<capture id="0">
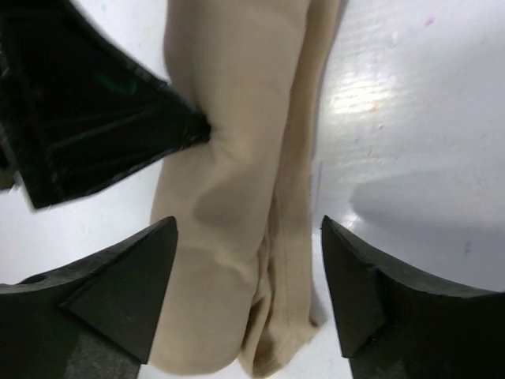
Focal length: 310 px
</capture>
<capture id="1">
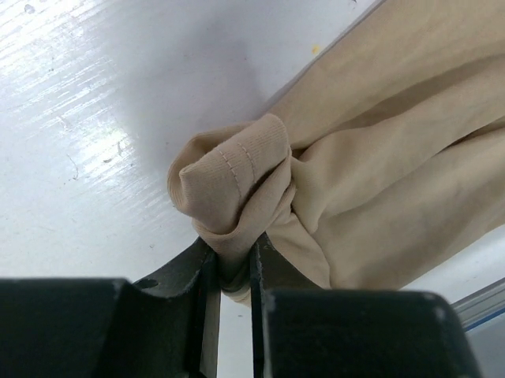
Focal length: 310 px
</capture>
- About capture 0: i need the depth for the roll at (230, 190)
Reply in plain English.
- The estimated depth of the roll at (230, 190) from the camera is 15.9 centimetres.
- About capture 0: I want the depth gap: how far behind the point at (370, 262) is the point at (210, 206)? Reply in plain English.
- The difference in camera distance, the point at (210, 206) minus the point at (370, 262), is 7.1 centimetres.
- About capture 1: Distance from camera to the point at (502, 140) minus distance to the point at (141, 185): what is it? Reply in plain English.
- Relative to the point at (141, 185), the point at (502, 140) is further back by 3.4 centimetres.
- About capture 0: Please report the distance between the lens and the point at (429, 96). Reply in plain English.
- Measured from the camera, the point at (429, 96) is 14.1 centimetres away.
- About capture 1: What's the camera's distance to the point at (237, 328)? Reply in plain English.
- The camera is separated from the point at (237, 328) by 24.0 centimetres.
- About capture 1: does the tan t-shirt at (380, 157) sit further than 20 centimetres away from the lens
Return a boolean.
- False
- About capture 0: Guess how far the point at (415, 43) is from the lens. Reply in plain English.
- The estimated depth of the point at (415, 43) from the camera is 14.0 centimetres.
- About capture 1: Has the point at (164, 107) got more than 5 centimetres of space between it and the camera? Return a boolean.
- True
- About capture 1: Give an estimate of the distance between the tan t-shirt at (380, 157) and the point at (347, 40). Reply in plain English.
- distance from the tan t-shirt at (380, 157) to the point at (347, 40) is roughly 6.0 centimetres
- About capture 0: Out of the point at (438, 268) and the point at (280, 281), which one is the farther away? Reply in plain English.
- Of the point at (438, 268) and the point at (280, 281), the one sitting further away is the point at (280, 281).
